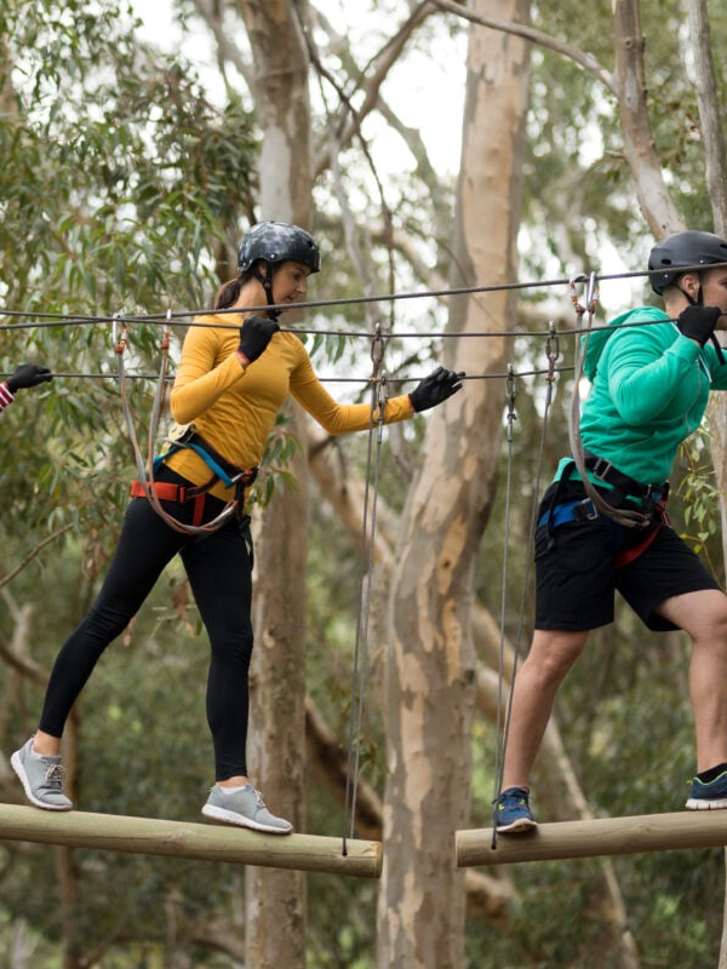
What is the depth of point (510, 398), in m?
8.969
